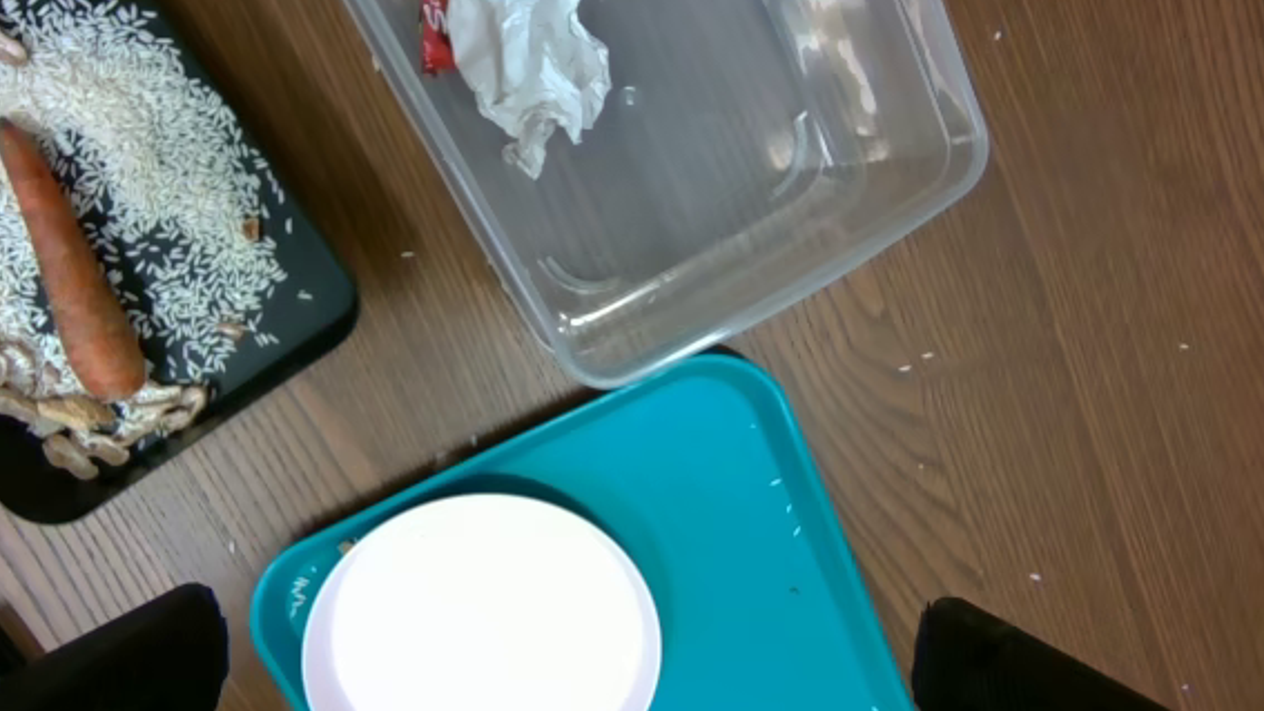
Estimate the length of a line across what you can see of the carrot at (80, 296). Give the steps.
Real size ≈ 13.0 cm
Opposite edges: (4, 120), (124, 398)
Size in pixels = √((124 - 4)² + (398 - 120)²) = 303 px
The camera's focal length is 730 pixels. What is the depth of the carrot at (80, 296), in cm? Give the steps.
Distance from the camera = focal length · real size / size in pixels = 730 · 13.0 / 303 = 31.3 cm
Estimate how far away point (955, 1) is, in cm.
36.7
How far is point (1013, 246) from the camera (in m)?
0.40
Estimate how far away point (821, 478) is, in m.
0.41
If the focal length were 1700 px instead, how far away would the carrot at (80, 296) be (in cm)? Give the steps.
Distance from the camera = focal length · real size / size in pixels = 1700 · 13.0 / 303 = 72.9 cm
